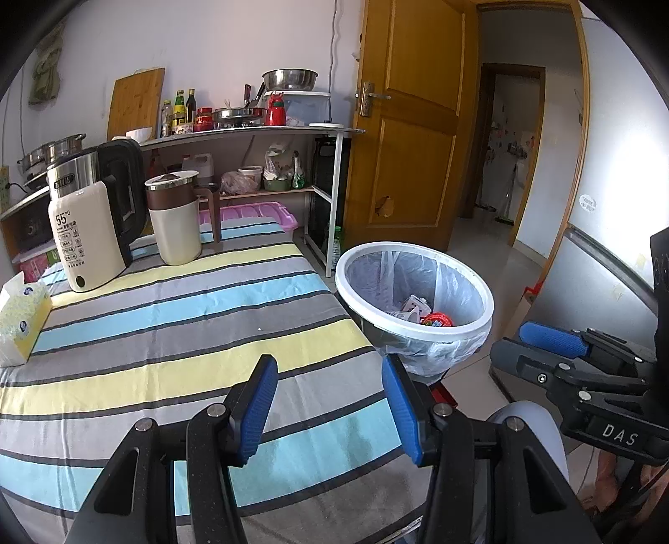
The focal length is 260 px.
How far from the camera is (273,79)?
86.4cm

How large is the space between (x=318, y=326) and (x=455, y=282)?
0.285 metres

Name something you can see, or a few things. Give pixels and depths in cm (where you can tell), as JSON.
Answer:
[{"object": "beige jug", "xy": [173, 217], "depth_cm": 31.0}, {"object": "striped tablecloth", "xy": [188, 334], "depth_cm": 24.2}, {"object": "white electric kettle", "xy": [90, 234]}, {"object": "white-rimmed trash bin", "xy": [480, 293], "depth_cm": 36.0}, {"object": "tissue pack", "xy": [21, 318]}]

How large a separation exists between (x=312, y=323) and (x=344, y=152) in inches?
45.80

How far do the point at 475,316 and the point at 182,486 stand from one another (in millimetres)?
406

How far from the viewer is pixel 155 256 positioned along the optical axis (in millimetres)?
376

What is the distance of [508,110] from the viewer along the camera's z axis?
2066mm

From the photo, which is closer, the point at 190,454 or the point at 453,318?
the point at 190,454

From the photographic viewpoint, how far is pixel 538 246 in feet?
6.103

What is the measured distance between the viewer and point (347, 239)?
1365mm

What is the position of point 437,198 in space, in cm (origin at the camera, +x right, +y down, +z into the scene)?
(65.6, -57.7, 141.6)

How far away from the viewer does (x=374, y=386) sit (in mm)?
215

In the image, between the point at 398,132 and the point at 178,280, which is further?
the point at 398,132

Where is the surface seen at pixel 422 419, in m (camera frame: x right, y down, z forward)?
(0.029, 0.041, 0.072)

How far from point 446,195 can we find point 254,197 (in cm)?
115.0

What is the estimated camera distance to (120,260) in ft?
1.049

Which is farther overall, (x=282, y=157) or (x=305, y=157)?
(x=305, y=157)

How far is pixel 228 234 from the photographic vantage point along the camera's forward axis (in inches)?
17.69
